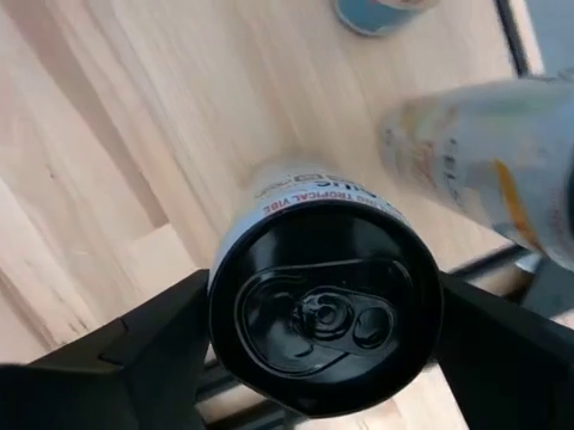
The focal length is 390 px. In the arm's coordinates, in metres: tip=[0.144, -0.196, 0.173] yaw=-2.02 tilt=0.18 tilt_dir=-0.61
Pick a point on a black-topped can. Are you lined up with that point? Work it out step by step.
Black-topped can: pixel (324, 303)
Spot straight below the gripper: (323, 281)
Error right in the picture: about -0.001 m
Error up in the picture: about 0.000 m
Picture right, in the arm's axes = (cos(yaw), sin(yaw)) = (cos(-2.02), sin(-2.02)) = (-0.434, -0.901)
Picture up, in the arm's axes = (-sin(yaw), cos(yaw)) = (0.901, -0.434)
Move = error right * picture right + error up * picture up = -0.001 * (-0.434, -0.901) + 0.000 * (0.901, -0.434) = (0.000, 0.001) m
New position = tip + move = (0.144, -0.196) + (0.000, 0.001) = (0.144, -0.195) m
Length of the move = sqrt(0.000^2 + 0.001^2) = 0.001 m
Lined up (within 0.02 m)? 0.001 < 0.02, so yes
